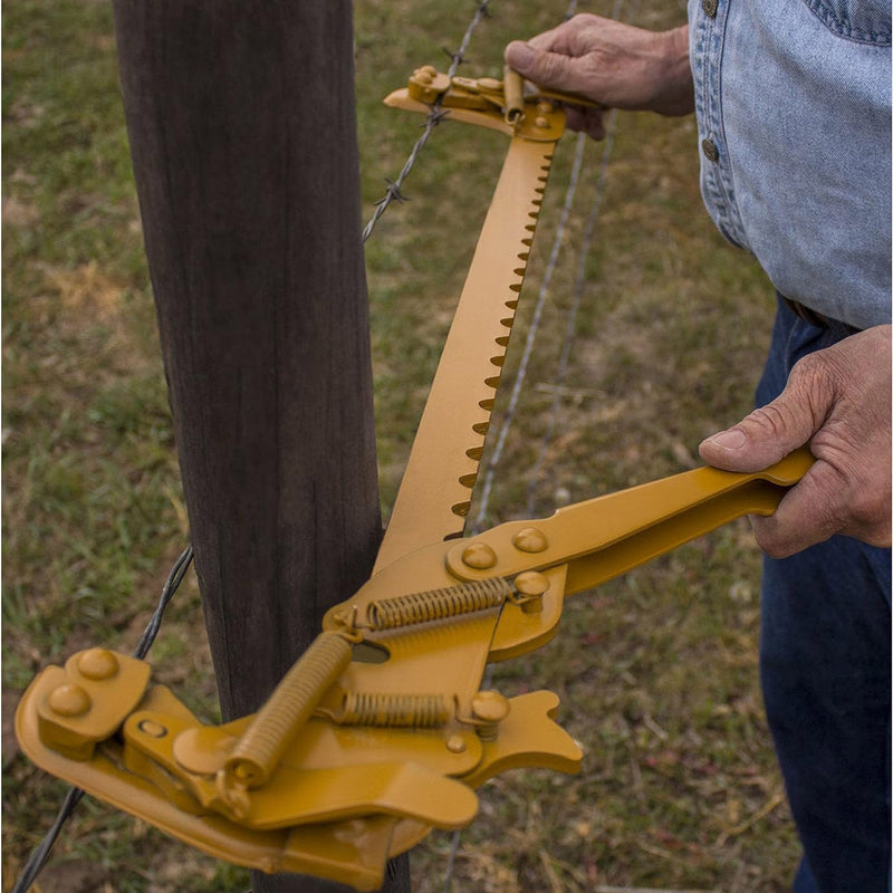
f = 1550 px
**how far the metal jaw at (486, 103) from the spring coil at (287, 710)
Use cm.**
63.5 cm

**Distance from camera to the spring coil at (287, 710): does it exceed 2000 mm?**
No

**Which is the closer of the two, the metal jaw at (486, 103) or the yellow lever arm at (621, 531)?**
The yellow lever arm

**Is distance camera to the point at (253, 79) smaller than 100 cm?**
Yes

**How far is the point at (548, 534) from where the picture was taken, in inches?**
32.7 in

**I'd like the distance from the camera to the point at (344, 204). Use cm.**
74.3 cm

